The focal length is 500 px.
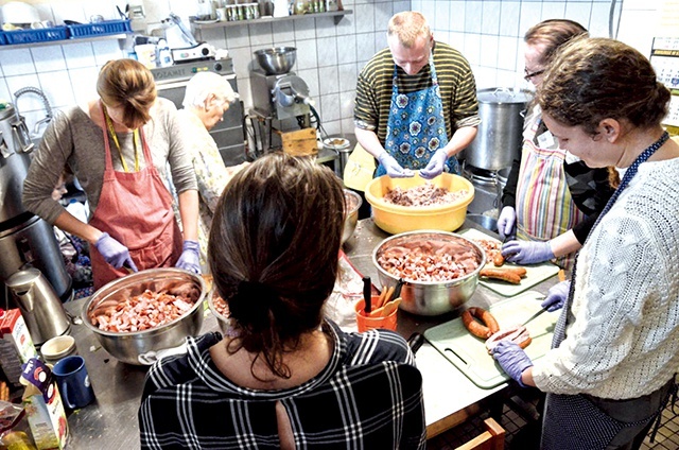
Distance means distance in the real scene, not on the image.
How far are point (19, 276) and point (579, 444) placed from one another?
190 cm

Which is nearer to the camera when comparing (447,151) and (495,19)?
(447,151)

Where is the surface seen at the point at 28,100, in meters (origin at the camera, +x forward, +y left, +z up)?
(3.90, 2.43, 0.97)

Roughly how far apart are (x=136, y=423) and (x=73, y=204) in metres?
2.84

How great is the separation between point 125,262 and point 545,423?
1693 mm

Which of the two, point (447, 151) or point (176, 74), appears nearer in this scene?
point (447, 151)

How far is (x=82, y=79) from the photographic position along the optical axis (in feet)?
13.3

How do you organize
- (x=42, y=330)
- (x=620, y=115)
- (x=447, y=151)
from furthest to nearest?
(x=447, y=151) > (x=42, y=330) > (x=620, y=115)

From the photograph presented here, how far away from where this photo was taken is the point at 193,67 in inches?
151

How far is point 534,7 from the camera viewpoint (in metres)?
3.77

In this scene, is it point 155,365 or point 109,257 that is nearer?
point 155,365

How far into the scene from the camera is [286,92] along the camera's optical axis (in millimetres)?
4191

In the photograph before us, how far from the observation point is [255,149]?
477 centimetres

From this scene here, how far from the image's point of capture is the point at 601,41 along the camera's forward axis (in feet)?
4.01

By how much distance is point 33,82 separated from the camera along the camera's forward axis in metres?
3.89

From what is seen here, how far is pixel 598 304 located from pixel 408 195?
4.29 ft

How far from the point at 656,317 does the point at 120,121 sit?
1.93 meters

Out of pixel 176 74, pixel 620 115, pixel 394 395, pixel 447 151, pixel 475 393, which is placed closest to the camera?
pixel 394 395

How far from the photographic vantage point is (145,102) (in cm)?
192

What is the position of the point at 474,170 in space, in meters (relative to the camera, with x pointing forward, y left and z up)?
(4.03, -1.09, 0.44)

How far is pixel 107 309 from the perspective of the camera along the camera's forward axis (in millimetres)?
1647

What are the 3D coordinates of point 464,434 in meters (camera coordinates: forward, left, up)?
(2.45, -0.61, -1.03)

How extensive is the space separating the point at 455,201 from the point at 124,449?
1.60 m
